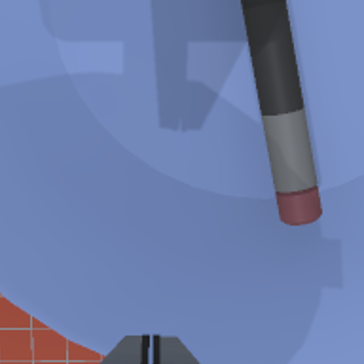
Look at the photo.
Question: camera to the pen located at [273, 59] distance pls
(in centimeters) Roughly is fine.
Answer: 17 centimeters.

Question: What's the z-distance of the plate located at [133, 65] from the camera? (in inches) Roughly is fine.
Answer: 7 inches.

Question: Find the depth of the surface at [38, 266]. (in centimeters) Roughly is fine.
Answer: 17 centimeters.

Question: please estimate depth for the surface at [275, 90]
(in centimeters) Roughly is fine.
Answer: 17 centimeters.

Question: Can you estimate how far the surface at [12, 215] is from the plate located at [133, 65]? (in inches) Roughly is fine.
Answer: 2 inches.

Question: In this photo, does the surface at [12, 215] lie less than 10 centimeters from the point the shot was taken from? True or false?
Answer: False.

